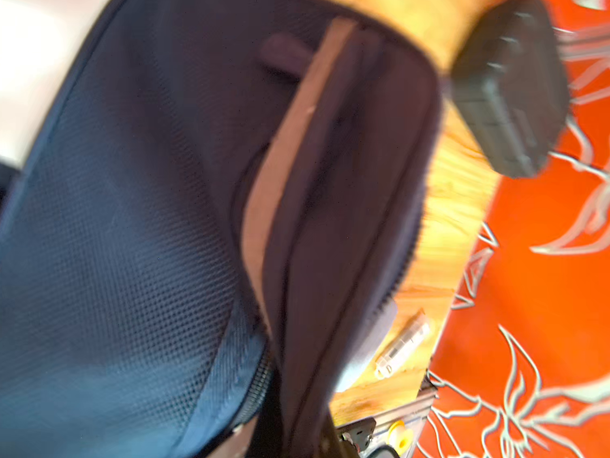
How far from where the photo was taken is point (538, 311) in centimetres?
54.9

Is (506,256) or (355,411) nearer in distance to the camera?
(355,411)

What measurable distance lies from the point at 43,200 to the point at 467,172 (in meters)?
0.54

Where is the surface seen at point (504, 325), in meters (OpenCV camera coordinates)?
(0.414, 0.189, 0.594)

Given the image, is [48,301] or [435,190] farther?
[435,190]

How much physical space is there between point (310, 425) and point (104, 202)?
104 mm

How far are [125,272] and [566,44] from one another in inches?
30.30

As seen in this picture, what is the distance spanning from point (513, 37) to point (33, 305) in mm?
489

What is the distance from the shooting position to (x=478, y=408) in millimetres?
622

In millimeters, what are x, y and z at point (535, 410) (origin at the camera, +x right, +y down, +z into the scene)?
(434, 320, 543)

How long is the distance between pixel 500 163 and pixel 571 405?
0.41 m

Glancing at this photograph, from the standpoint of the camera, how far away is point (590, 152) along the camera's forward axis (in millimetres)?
504

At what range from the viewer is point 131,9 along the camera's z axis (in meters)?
0.12

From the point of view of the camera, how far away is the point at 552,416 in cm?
52.2

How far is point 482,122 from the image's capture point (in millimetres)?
399

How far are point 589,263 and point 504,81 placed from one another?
36.6cm

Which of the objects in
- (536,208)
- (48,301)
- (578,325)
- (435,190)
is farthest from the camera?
(536,208)

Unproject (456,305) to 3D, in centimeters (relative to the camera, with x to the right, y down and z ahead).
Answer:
(36.1, 17.1, 67.6)

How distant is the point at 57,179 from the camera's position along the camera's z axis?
10.4 cm

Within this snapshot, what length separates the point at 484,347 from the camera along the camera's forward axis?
62.0 cm

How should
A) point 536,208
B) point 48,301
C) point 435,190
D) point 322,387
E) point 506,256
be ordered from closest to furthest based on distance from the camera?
point 322,387 → point 48,301 → point 435,190 → point 536,208 → point 506,256

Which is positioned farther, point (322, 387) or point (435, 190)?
point (435, 190)

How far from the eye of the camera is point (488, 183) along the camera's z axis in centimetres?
52.8
